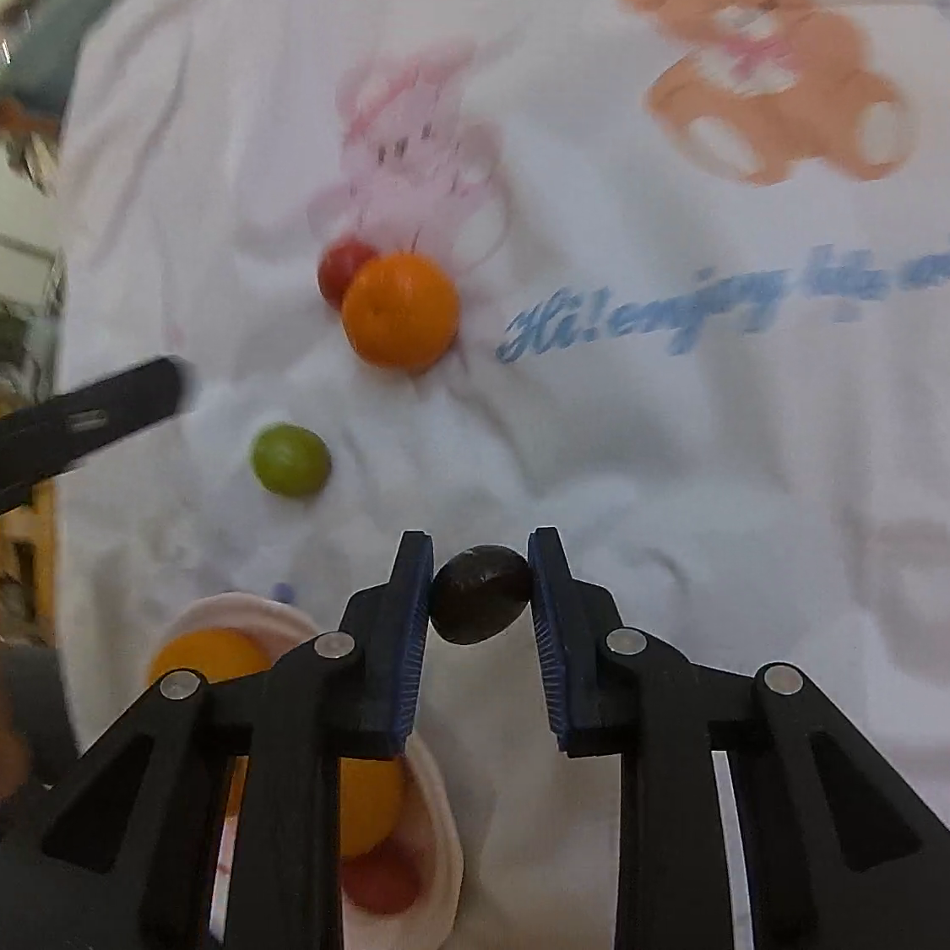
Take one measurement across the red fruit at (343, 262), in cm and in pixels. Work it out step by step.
Real size ≈ 2.9 cm
Endpoints: (321, 295), (361, 239)
Apparent size = √((361 - 321)² + (295 - 239)²) = 69 px
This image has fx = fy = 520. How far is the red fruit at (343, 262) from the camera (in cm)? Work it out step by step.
Distance = focal length × real size / apparent size = 520 × 2.9 / 69 = 21.9 cm
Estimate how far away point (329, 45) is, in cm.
26.0
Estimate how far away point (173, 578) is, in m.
0.23
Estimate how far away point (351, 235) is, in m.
0.23
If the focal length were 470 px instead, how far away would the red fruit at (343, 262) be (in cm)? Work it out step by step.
Distance = focal length × real size / apparent size = 470 × 2.9 / 69 = 19.8 cm
